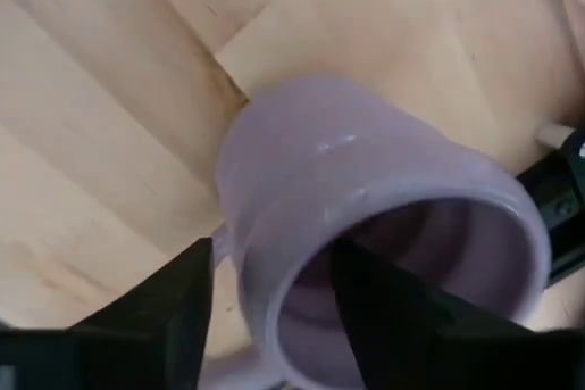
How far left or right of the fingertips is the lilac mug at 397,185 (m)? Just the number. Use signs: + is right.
+0.024

